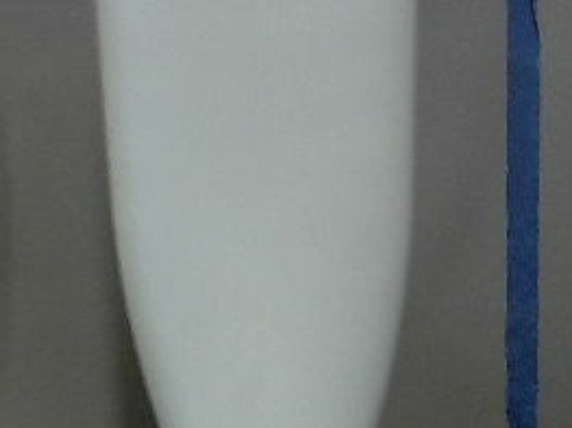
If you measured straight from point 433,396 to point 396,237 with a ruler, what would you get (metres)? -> Approx. 0.224 metres.
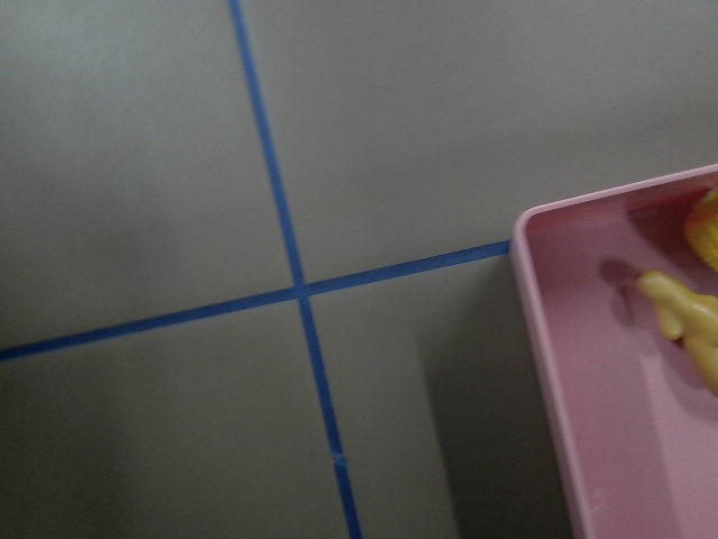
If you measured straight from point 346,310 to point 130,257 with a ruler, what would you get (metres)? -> Approx. 0.186 metres.
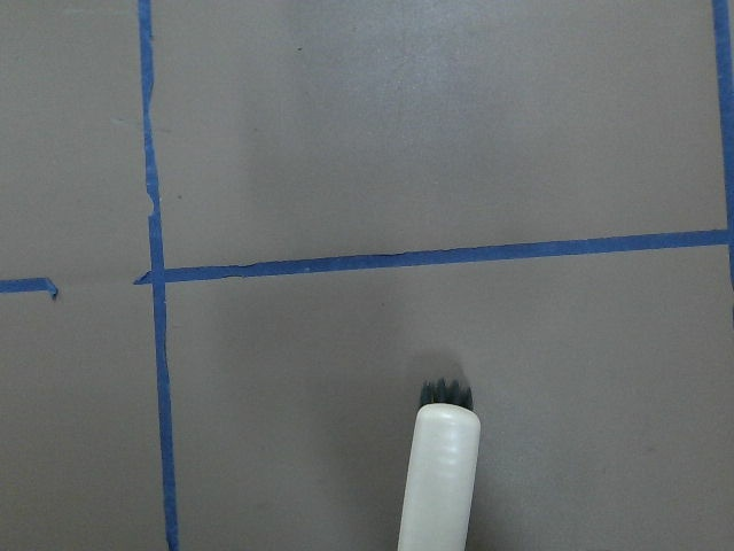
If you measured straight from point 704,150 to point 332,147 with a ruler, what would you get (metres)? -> Approx. 0.252 metres.
